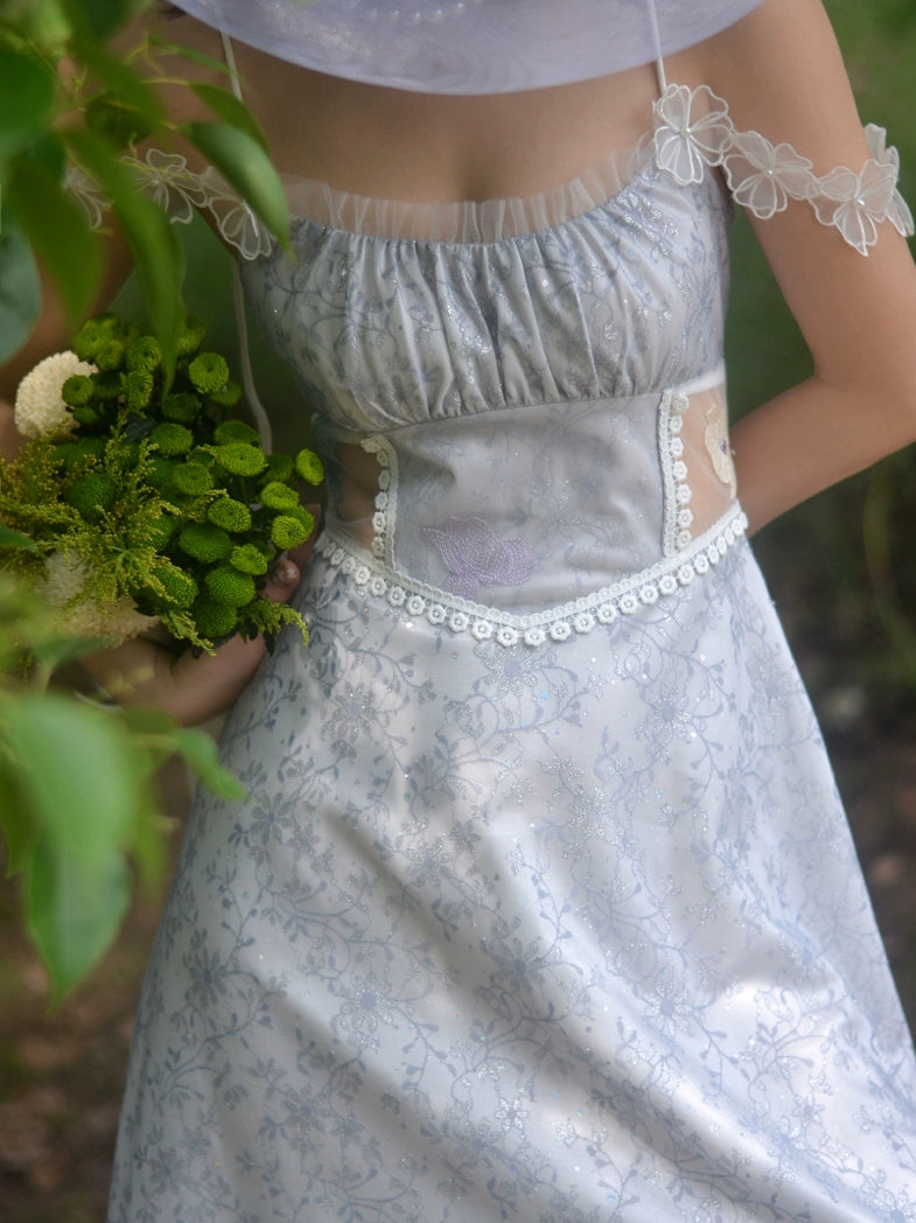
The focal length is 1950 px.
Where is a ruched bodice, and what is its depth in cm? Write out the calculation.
Location: (521, 402)
Opposite edges: (257, 309), (727, 482)
Size in pixels = √((727 - 257)² + (482 - 309)²) = 501 px
True size ≈ 28.5 cm
Distance from the camera = focal length · true size / size in pixels = 1950 · 28.5 / 501 = 110.9 cm
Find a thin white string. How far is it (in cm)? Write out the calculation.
Location: (238, 305)
Opposite edges: (224, 33), (268, 452)
Size in pixels = √((268 - 224)² + (452 - 33)²) = 421 px
True size ≈ 26.9 cm
Distance from the camera = focal length · true size / size in pixels = 1950 · 26.9 / 421 = 124.6 cm
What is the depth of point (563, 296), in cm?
107.5
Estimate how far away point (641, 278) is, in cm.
108.1
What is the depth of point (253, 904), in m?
1.139
